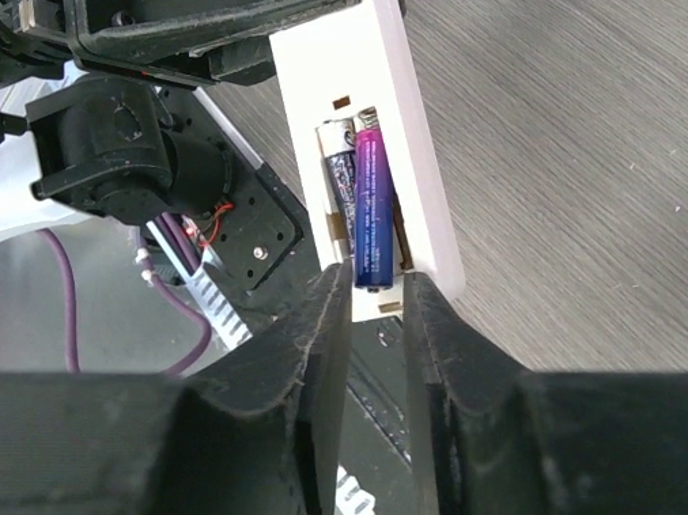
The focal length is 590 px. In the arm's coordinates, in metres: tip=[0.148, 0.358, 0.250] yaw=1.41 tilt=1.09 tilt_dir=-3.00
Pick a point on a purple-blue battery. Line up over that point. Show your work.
Purple-blue battery: at (373, 173)
Spot straight below the gripper: (382, 281)
Error right in the image ~ -0.002 m
Error up in the image ~ 0.028 m
Image right, in the arm's axes = (cos(yaw), sin(yaw)) = (cos(1.41), sin(1.41)) = (0.160, 0.987)
Image up, in the arm's axes = (-sin(yaw), cos(yaw)) = (-0.987, 0.160)
Move = error right * image right + error up * image up = -0.002 * (0.160, 0.987) + 0.028 * (-0.987, 0.160) = (-0.028, 0.003) m
Target = tip + move = (0.148, 0.358) + (-0.028, 0.003) = (0.120, 0.361) m
Length of the move = sqrt((-0.028)**2 + 0.003**2) = 0.028 m
Lined up before the move (within 0.02 m)? 0.028 >= 0.02, so no
